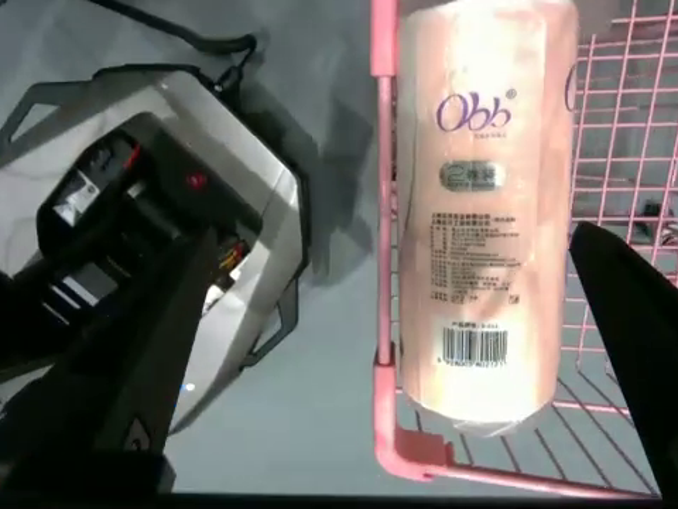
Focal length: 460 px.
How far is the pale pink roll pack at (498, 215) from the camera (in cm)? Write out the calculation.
True span ≈ 7.4 cm
Edges: (399, 212), (568, 218)
Span in the image = sqrt((568 - 399)^2 + (218 - 212)^2) = 169 px
Depth = focal length * true span / span in the image = 460 * 7.4 / 169 = 20.1 cm
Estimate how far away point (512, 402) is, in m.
0.21
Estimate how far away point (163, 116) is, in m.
0.71
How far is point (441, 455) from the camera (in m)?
0.28
